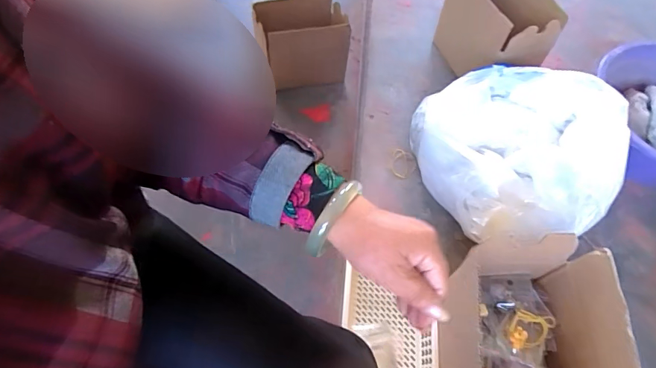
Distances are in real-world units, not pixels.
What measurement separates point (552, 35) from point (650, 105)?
0.860 ft

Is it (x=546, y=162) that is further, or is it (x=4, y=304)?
(x=546, y=162)

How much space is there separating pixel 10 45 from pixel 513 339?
1.720 feet

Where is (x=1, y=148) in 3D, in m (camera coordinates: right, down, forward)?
(-0.140, -0.015, 0.182)

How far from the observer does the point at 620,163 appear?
0.598 meters

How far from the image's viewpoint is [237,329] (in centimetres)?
38.4

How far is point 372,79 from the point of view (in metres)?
0.836

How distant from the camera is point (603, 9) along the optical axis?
0.973m

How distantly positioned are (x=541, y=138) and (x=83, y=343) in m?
0.607

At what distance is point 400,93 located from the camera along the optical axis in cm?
81.0

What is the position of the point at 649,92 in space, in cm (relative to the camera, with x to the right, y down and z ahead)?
(61.2, -17.5, 76.6)

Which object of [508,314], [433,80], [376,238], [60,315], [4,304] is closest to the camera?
[4,304]

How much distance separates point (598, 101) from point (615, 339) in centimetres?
34.1

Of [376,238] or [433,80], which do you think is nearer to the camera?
[376,238]

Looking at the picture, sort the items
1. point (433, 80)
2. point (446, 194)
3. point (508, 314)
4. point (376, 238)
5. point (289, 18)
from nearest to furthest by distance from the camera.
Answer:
point (376, 238) < point (508, 314) < point (446, 194) < point (433, 80) < point (289, 18)

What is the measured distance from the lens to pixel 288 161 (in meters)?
0.344

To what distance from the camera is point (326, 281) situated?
0.867 meters

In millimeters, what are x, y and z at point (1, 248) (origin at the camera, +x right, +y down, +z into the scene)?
(-152, 30, 199)

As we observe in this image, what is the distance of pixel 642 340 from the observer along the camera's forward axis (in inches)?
24.53

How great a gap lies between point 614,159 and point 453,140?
0.240 meters

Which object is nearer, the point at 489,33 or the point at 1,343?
the point at 1,343

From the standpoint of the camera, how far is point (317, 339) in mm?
391

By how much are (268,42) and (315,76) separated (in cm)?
16.7
